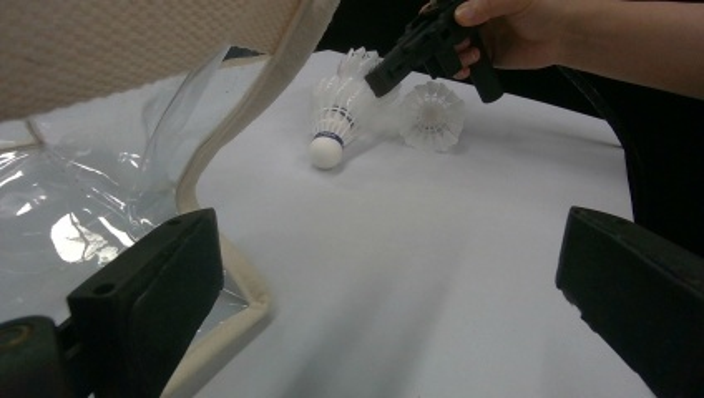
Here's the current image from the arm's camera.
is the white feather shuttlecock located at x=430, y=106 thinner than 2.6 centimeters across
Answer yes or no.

No.

